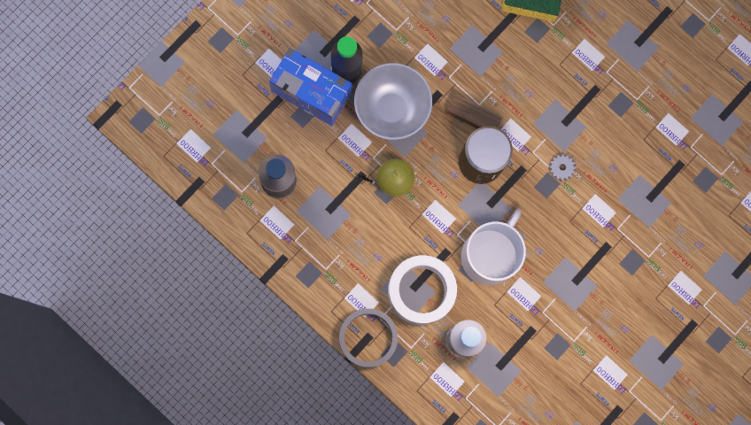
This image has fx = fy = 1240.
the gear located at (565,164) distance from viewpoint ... 2.0 m
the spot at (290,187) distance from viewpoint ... 2.0 m
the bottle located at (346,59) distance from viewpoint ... 1.9 m
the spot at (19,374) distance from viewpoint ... 1.8 m
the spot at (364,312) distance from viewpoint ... 2.0 m
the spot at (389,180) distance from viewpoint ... 2.0 m
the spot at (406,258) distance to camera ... 2.0 m
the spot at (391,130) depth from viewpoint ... 2.0 m
